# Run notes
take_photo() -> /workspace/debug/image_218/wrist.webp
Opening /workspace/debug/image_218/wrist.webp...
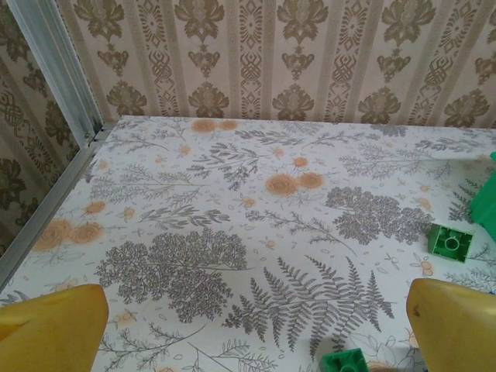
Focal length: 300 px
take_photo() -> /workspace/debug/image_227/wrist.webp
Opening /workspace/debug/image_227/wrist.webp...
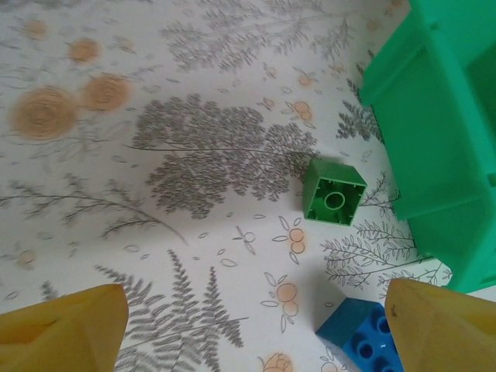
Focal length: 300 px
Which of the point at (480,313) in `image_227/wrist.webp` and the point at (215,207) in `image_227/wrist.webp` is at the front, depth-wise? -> The point at (480,313) in `image_227/wrist.webp`
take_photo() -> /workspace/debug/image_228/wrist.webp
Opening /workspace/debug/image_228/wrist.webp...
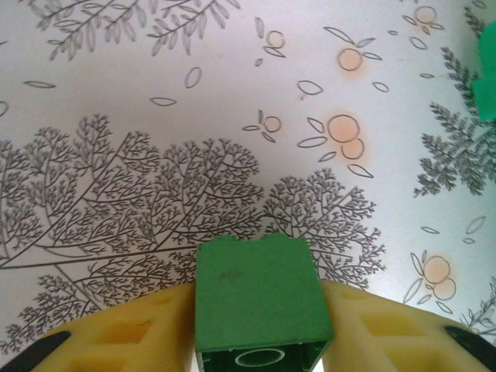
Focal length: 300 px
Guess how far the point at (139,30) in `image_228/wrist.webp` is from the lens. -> 9.5 centimeters
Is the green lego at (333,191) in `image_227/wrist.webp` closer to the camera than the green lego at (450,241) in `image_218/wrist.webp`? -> Yes
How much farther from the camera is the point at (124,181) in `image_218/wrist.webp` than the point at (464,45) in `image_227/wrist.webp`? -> 17.8 centimeters
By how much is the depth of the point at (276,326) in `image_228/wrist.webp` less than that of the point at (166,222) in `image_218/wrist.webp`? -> 28.5 centimeters
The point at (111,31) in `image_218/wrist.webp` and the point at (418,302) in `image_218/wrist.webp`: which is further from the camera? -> The point at (111,31) in `image_218/wrist.webp`
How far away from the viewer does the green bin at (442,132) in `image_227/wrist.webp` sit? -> 16.9 centimeters
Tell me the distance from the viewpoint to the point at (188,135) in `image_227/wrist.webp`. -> 21.0 centimeters
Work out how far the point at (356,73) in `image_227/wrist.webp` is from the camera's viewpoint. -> 24.5 centimeters
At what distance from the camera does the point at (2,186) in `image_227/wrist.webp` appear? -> 18.5 centimeters
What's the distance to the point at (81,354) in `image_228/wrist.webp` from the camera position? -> 5.9 centimeters
